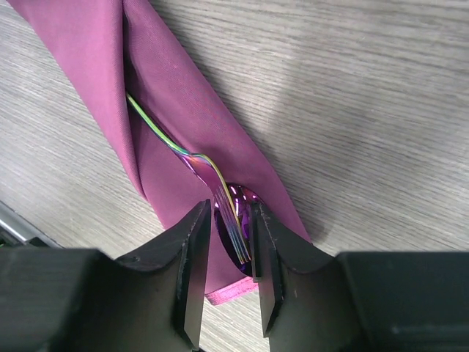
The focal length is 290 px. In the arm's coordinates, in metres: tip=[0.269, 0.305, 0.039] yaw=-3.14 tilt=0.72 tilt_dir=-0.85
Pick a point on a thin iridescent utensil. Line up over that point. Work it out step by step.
Thin iridescent utensil: pixel (201, 164)
Going straight down, the gripper lands at: (235, 205)
Gap right in the image ~ -0.022 m
Gap up in the image ~ 0.019 m
Image right, in the arm's axes = (cos(yaw), sin(yaw)) = (cos(-3.14), sin(-3.14)) = (-1.000, -0.002)
Image up, in the arm's axes = (-sin(yaw), cos(yaw)) = (0.002, -1.000)
Move = gap right * image right + gap up * image up = -0.022 * (-1.000, -0.002) + 0.019 * (0.002, -1.000) = (0.022, -0.019) m
Goal = tip + move = (0.269, 0.305) + (0.022, -0.019) = (0.291, 0.286) m
Length of the move = sqrt(0.022**2 + (-0.019)**2) = 0.029 m
Lined up before the move (within 0.02 m)? 0.029 >= 0.02, so no
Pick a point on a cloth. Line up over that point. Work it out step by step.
Cloth: pixel (114, 47)
Going straight down, the gripper lands at: (235, 205)
Gap right in the image ~ -0.065 m
Gap up in the image ~ 0.079 m
Image right, in the arm's axes = (cos(yaw), sin(yaw)) = (cos(-3.14), sin(-3.14)) = (-1.000, -0.002)
Image up, in the arm's axes = (-sin(yaw), cos(yaw)) = (0.002, -1.000)
Move = gap right * image right + gap up * image up = -0.065 * (-1.000, -0.002) + 0.079 * (0.002, -1.000) = (0.065, -0.079) m
Goal = tip + move = (0.269, 0.305) + (0.065, -0.079) = (0.334, 0.226) m
Length of the move = sqrt(0.065**2 + (-0.079)**2) = 0.102 m
Lined up before the move (within 0.02 m)? 0.102 >= 0.02, so no
